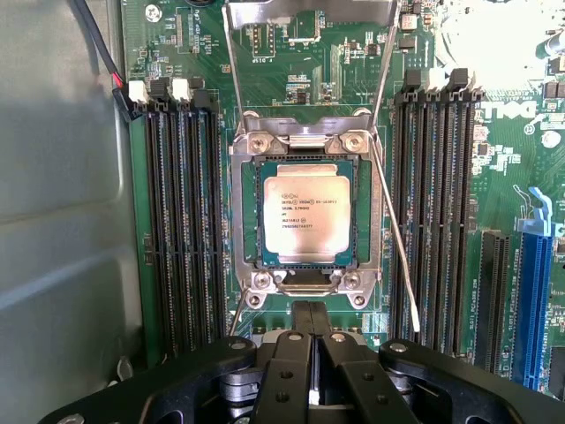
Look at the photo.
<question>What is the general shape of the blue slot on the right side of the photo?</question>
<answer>Long, narrow and straight</answer>
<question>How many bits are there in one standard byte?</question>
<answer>Eight bits</answer>
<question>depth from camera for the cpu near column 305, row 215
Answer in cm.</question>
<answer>17.4</answer>
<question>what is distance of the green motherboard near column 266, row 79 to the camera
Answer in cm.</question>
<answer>17.3</answer>
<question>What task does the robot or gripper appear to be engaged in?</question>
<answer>Installing or removing a computer processor</answer>
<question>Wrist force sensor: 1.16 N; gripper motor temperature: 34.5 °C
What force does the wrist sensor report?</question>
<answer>The wrist sensor reports a force of 1.16 N.</answer>
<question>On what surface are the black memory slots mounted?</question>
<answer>A green circuit board</answer>
